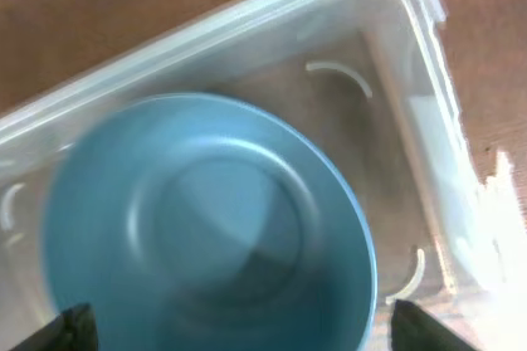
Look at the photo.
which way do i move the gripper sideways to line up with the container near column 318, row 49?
right
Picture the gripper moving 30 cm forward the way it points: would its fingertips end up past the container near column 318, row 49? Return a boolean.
true
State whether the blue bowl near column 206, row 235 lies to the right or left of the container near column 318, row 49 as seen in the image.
left
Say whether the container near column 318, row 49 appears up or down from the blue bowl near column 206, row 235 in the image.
up
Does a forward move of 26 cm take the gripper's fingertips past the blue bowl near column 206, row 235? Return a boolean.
true
